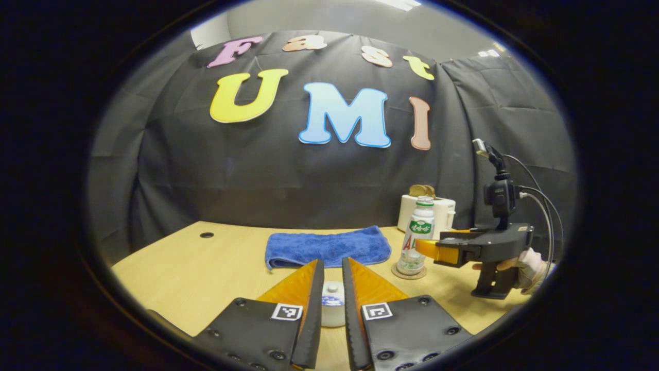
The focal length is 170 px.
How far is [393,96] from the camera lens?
2.164ft

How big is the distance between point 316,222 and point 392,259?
370 mm

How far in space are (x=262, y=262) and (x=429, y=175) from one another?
0.828m

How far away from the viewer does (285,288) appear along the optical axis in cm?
8.8

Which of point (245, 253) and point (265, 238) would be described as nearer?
point (245, 253)

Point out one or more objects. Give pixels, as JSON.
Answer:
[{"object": "teapot lid", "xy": [332, 303]}]

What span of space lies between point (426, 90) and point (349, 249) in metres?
1.020

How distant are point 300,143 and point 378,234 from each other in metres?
0.495

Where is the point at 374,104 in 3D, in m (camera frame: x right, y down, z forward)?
(0.210, -0.442, 0.652)

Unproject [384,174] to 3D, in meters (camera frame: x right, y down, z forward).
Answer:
(0.241, -0.066, 0.689)

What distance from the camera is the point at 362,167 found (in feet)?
2.215

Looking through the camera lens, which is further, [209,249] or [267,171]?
[267,171]

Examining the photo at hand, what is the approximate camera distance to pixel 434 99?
68.1 cm

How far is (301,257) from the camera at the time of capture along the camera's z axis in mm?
385

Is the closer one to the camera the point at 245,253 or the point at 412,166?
the point at 245,253

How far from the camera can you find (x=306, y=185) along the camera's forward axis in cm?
65.7

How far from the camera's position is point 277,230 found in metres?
0.646

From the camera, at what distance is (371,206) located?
70.0 cm
